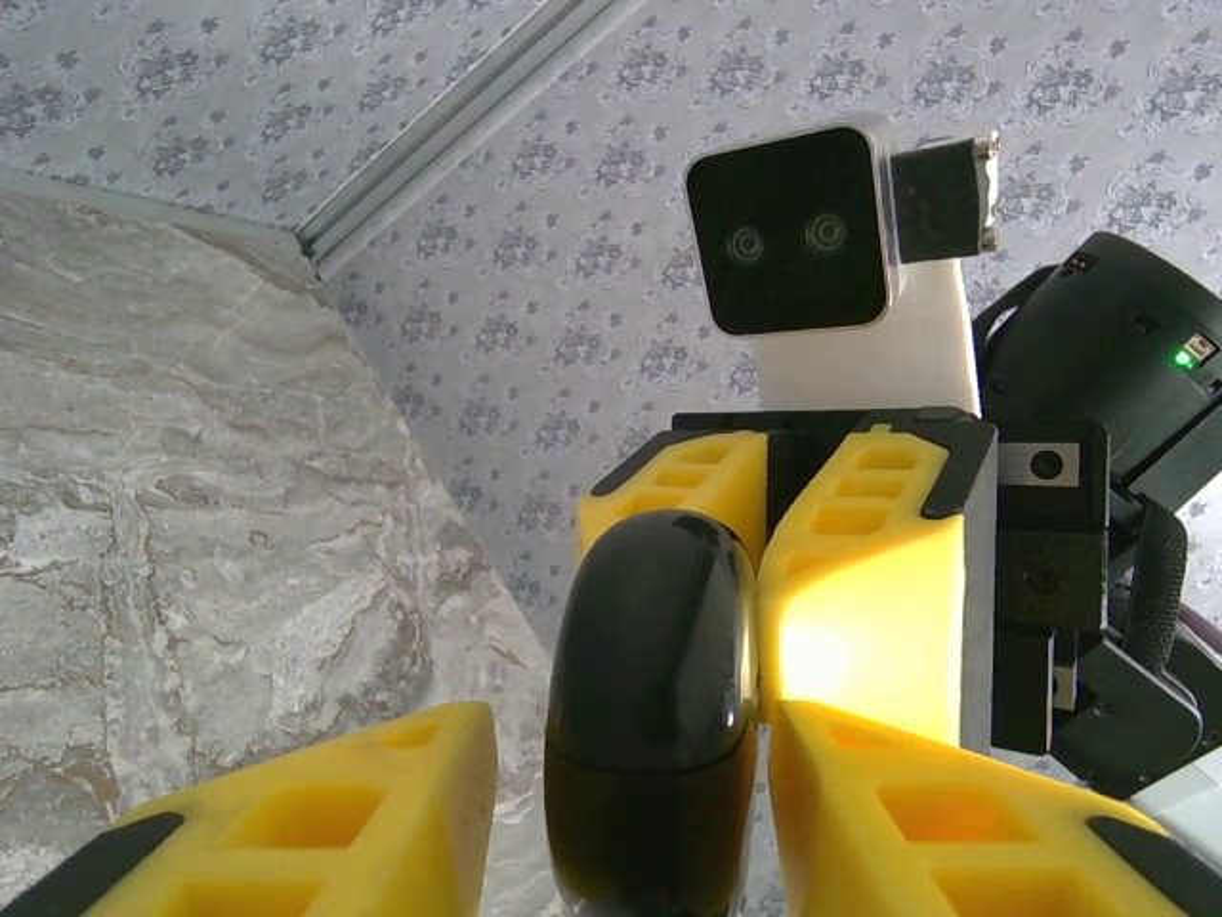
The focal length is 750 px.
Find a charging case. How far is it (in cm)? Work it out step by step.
Position in the image: (646, 707)
Edge pixels: (548, 713), (757, 713)
Apparent size = 757 - 548 = 209 px
Physical size: about 2.1 cm
Depth = focal length * physical size / apparent size = 750 * 2.1 / 209 = 7.5 cm
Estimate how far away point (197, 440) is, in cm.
48.4
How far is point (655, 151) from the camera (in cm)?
67.9
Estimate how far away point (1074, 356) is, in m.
0.189
